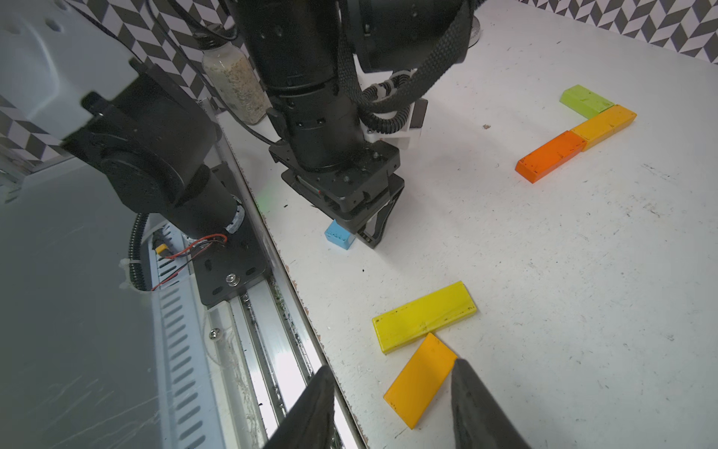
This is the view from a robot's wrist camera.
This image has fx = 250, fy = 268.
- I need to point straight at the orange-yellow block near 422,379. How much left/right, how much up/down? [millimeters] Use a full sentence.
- The in-plane displacement between the gripper axis and the orange-yellow block near 422,379 amounts to 32 mm to the right and 93 mm down.
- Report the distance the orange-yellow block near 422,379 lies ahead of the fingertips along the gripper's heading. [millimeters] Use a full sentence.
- Along where the gripper points, the separation between its tips and the orange-yellow block near 422,379 is 65 mm.
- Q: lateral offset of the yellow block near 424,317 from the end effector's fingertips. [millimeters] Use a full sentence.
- To line the gripper up with the yellow block near 424,317, it needs to move 39 mm to the right.
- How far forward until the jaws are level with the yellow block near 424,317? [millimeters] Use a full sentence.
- The along-axis distance from the fingertips to the yellow block near 424,317 works out to 104 mm.
